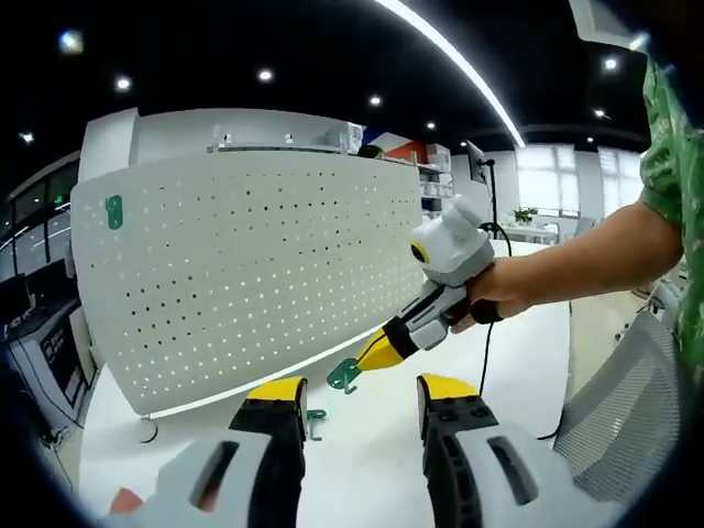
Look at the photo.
Along the camera's viewing axis, the white table at 363,440 is 23 cm out.
The spot at pixel 370,248 is at a depth of 47 cm.
A string stretched from the spot at pixel 380,395 to the white table at 363,440 would measure 9 cm.
